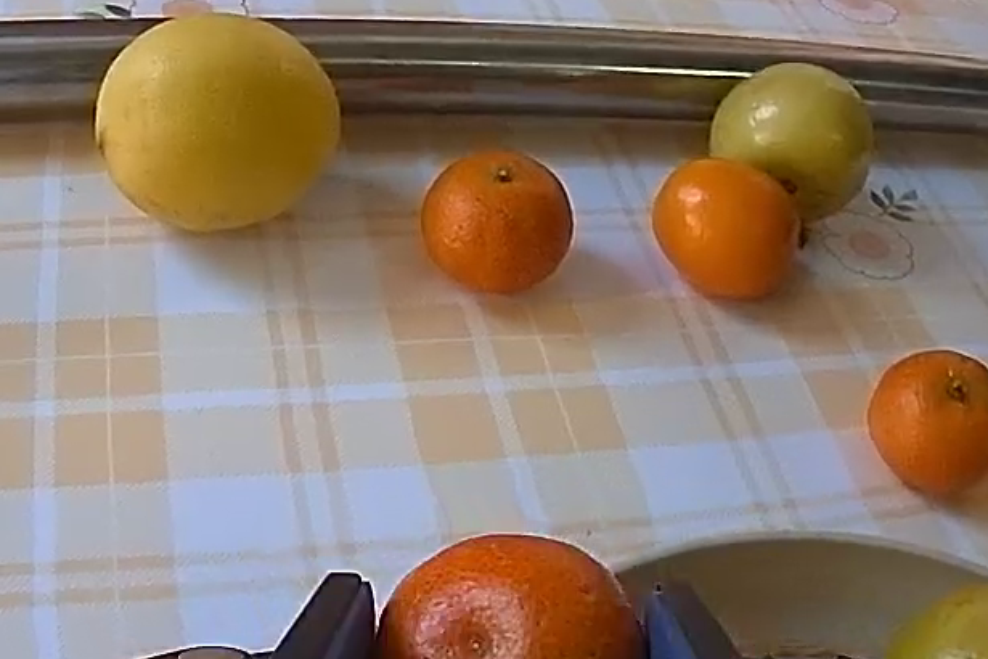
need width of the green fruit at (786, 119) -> 45 mm
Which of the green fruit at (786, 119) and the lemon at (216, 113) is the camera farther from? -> the green fruit
